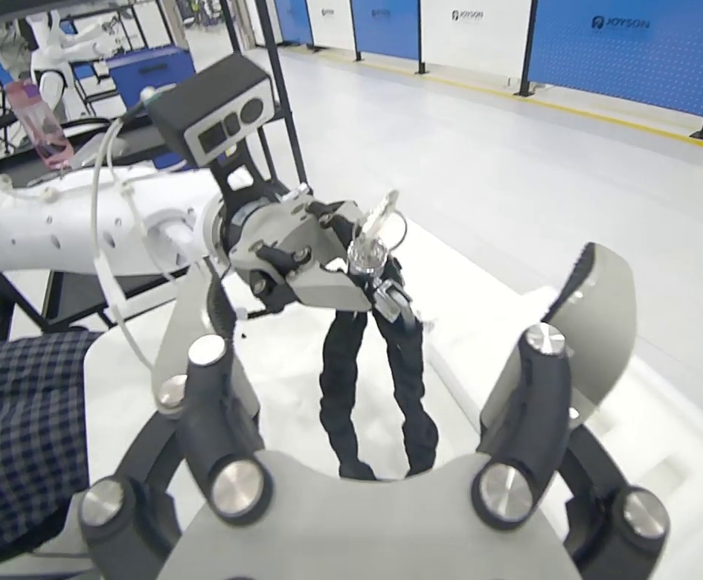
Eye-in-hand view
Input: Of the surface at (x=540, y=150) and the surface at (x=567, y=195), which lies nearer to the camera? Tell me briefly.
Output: the surface at (x=567, y=195)
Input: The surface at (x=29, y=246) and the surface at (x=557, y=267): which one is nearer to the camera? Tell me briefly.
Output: Should be the surface at (x=29, y=246).
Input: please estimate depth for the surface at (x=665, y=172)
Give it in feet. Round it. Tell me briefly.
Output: Approximately 6 feet.
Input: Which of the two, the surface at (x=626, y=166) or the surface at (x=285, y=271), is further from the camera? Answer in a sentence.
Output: It would be the surface at (x=626, y=166).
